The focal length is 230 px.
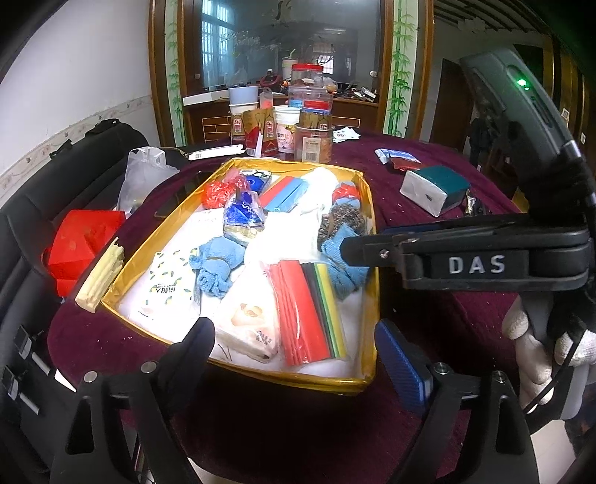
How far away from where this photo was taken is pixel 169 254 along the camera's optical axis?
0.705 ft

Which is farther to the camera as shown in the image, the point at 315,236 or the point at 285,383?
the point at 315,236

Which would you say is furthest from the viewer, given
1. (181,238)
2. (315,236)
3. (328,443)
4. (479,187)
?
(479,187)

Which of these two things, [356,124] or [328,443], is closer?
[328,443]

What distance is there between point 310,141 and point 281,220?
25.7 centimetres

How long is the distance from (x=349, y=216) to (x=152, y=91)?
5.634 ft

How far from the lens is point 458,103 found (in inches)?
111.82

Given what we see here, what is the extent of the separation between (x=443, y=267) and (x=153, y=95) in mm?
1824

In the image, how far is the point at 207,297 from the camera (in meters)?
0.207

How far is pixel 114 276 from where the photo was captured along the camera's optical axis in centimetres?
21.5

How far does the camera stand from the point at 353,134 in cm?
62.5

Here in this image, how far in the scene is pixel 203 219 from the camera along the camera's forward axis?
0.274m

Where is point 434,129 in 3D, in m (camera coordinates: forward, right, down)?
(3.405, 2.779, -2.528)

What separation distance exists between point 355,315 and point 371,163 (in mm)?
413

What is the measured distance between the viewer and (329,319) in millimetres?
168

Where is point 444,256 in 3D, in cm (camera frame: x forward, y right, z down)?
(7.0, 5.4, 0.0)

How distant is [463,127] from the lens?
3101 mm

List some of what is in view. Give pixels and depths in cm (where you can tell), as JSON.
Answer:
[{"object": "gold-rimmed tray", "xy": [367, 382], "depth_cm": 12.3}, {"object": "red bag", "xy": [80, 242]}]
